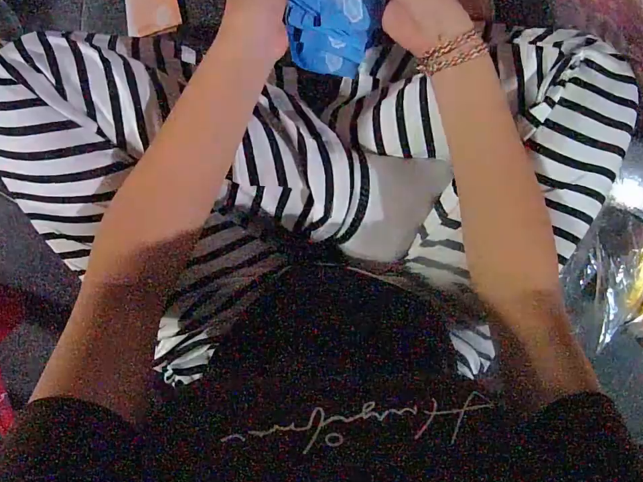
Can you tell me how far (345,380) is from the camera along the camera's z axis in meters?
0.37

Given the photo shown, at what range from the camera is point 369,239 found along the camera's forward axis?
1.262 ft

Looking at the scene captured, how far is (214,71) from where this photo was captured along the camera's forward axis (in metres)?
0.28

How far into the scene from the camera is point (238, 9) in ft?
0.91

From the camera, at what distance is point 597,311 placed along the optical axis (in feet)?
1.27

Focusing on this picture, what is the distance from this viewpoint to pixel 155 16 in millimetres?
398

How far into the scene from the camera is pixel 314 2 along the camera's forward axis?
29.2 centimetres

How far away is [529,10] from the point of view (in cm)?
40.6
